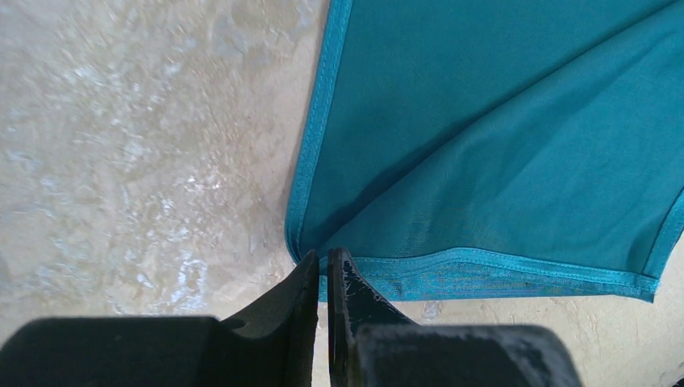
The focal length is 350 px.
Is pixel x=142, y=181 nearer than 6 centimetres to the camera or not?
No
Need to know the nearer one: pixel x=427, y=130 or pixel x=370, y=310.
Pixel x=370, y=310
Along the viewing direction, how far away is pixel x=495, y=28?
15.5 centimetres
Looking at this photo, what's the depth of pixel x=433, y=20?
14.9 centimetres
